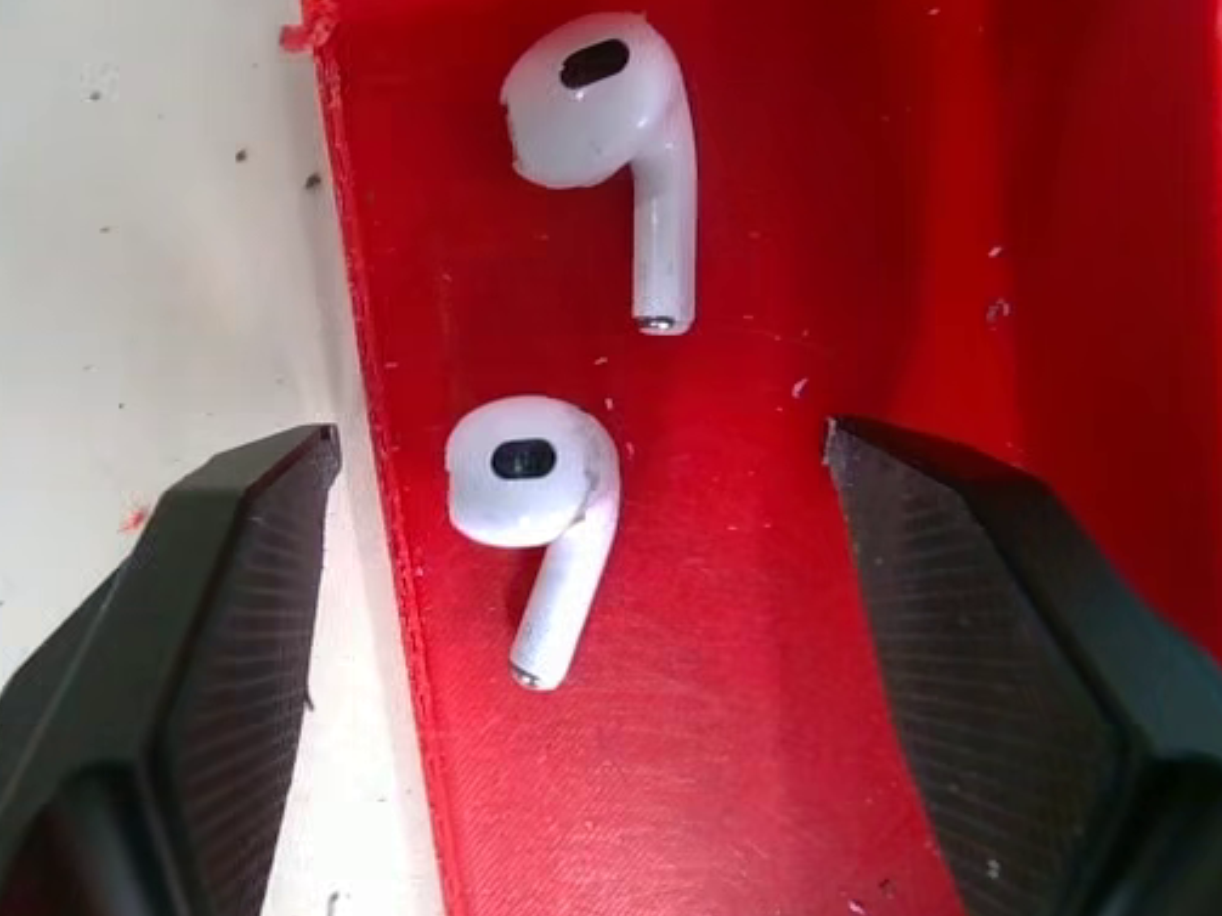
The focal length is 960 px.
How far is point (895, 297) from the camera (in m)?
0.117
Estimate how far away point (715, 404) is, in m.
0.116
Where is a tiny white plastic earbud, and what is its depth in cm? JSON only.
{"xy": [528, 460], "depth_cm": 10.6}
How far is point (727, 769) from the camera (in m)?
0.122
